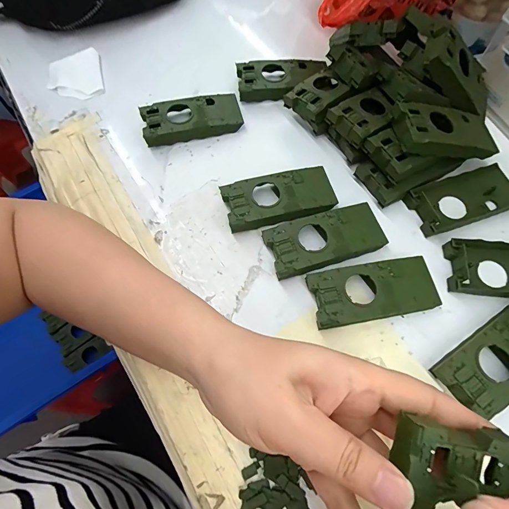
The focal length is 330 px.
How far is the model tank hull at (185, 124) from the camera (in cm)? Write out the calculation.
Endpoints: (142, 129), (240, 110)
Real size ≈ 10.8 cm
Size in pixels = √((240 − 142)² + (129 − 110)²) = 100 px
Depth = focal length × real size / size in pixels = 330 × 10.8 / 100 = 35.6 cm
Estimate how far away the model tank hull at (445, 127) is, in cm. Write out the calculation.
Endpoints: (392, 125), (493, 139)
Real size ≈ 9.5 cm
Size in pixels = √((493 − 392)² + (139 − 125)²) = 102 px
Depth = focal length × real size / size in pixels = 330 × 9.5 / 102 = 30.7 cm
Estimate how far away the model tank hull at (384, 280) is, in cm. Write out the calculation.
Endpoints: (315, 301), (432, 279)
Real size ≈ 10.0 cm
Size in pixels = √((432 − 315)² + (301 − 279)²) = 119 px
Depth = focal length × real size / size in pixels = 330 × 10.0 / 119 = 27.7 cm
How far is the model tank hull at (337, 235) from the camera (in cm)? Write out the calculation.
Endpoints: (273, 255), (377, 221)
Real size ≈ 10.0 cm
Size in pixels = √((377 − 273)² + (255 − 221)²) = 109 px
Depth = focal length × real size / size in pixels = 330 × 10.0 / 109 = 30.3 cm
